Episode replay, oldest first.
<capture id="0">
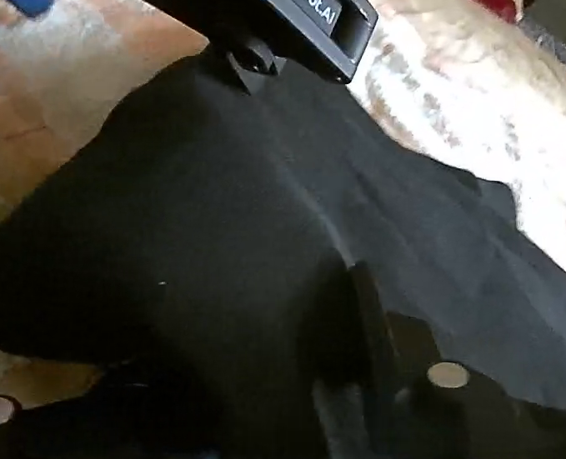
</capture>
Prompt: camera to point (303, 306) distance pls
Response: Approximately 117 mm.

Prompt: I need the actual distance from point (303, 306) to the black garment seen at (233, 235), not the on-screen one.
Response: They're about 23 mm apart.

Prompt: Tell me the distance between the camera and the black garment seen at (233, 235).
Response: It's about 121 mm away.

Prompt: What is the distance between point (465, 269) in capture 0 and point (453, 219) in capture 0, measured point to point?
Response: 29 mm or so.

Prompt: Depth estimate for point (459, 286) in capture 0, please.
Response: Maybe 175 mm.

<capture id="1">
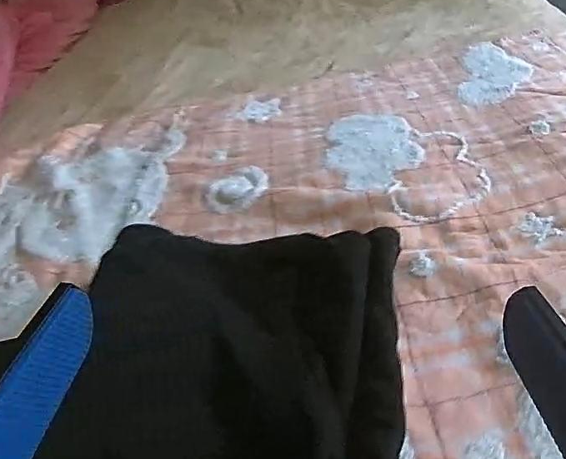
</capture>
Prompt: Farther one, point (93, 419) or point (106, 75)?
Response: Point (106, 75) is farther.

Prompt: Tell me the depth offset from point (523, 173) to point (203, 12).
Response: It's 724 mm deeper.

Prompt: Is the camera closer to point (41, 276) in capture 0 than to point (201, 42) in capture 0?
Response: Yep

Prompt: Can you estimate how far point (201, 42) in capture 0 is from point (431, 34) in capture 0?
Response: Looks like 502 mm.

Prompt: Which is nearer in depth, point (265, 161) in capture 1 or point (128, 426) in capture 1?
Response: That would be point (128, 426) in capture 1.

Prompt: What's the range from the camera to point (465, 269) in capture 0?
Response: Somewhere near 185 mm.

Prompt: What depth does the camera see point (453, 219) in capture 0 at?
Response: It's 207 mm away.

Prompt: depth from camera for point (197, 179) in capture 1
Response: It's about 514 mm away.

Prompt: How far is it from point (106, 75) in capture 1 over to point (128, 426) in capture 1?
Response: Straight line: 834 mm.

